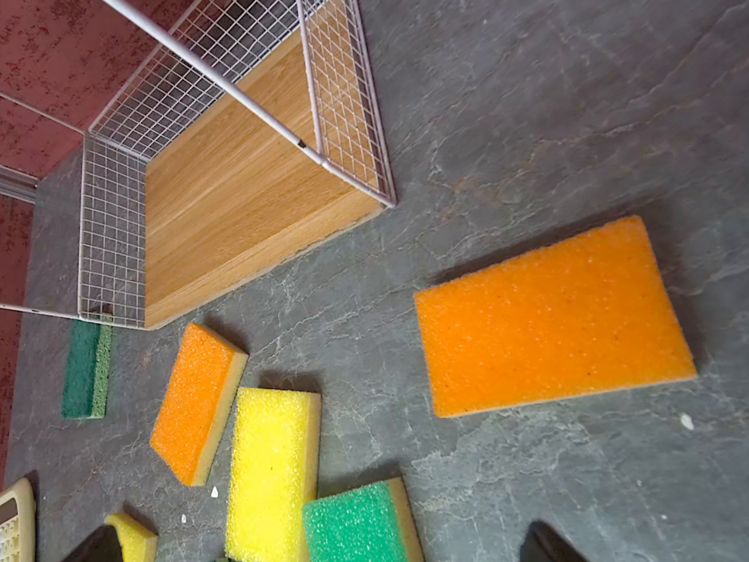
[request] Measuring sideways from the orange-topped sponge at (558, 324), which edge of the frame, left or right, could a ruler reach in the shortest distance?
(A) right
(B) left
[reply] A
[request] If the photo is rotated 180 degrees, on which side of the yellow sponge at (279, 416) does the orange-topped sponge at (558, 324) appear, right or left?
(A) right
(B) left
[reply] B
